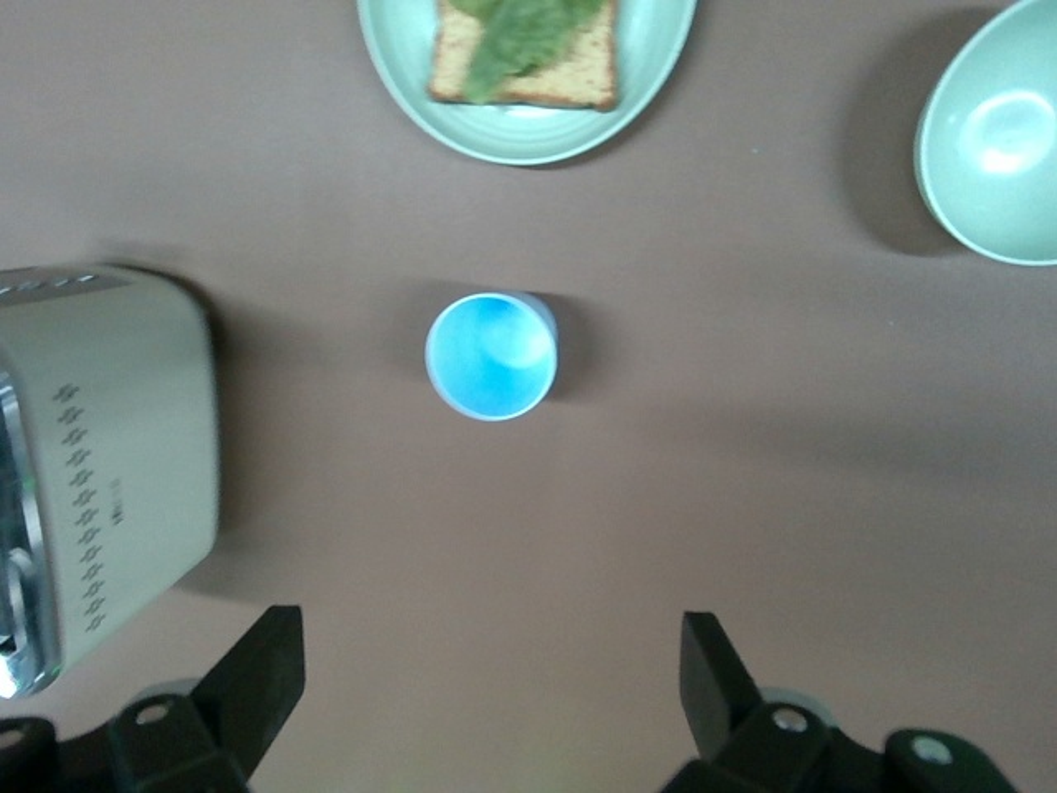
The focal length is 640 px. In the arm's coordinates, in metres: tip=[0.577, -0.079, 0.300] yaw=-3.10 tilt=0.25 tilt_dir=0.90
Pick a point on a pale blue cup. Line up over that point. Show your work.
Pale blue cup: pixel (492, 339)
Where the gripper would land: (588, 374)
Offset right in the image ≈ -0.067 m
Offset up in the image ≈ 0.026 m
Image right, in the arm's axes = (cos(yaw), sin(yaw)) = (cos(-3.10), sin(-3.10)) = (-0.999, -0.042)
Image up, in the arm's axes = (-sin(yaw), cos(yaw)) = (0.042, -0.999)
Move = offset right · image right + offset up · image up = -0.067 · (-0.999, -0.042) + 0.026 · (0.042, -0.999) = (0.068, -0.023) m
Target = tip + move = (0.577, -0.079) + (0.068, -0.023) = (0.645, -0.102) m
Length of the move = √(0.068² + (-0.023)²) = 0.072 m
Lined up already (within 0.02 m)? 0.072 ≥ 0.02, so no
